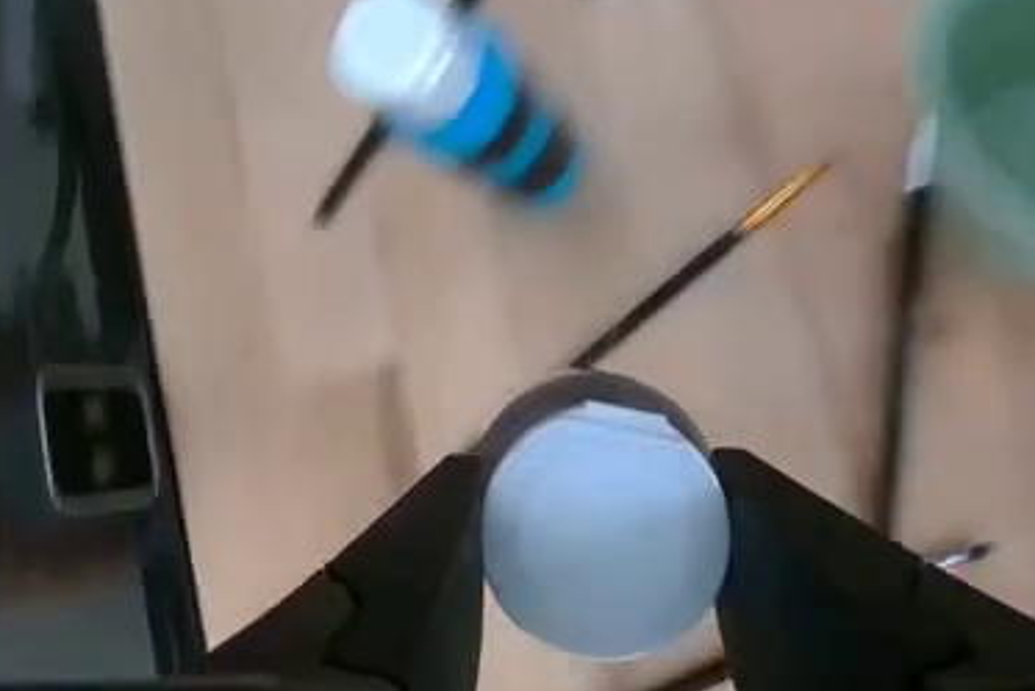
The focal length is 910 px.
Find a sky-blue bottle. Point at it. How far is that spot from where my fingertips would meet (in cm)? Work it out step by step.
Where the fingertips would meet: at (610, 486), depth ≈ 10.9 cm
Sky-blue bottle: at (425, 65), depth ≈ 19.8 cm
Forward = object depth − fingertip depth = 19.8 − 10.9 = 8.9 cm
Right of the fingertips ≈ -3.2 cm
Down from the fingertips ≈ -7.7 cm
Distance = √(forward² + right² + down²) = √(8.9² + (-3.2)² + (-7.7)²) = 12.2 cm
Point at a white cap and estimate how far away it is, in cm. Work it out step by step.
Location: (603, 498)
Opposite edges: (606, 406), (606, 659)
Apparent size = 659 − 406 = 253 px
True size ≈ 2.7 cm
Distance = focal length × true size / apparent size = 910 × 2.7 / 253 = 9.7 cm
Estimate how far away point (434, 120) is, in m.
0.210
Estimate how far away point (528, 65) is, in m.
0.290
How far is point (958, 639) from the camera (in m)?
0.062
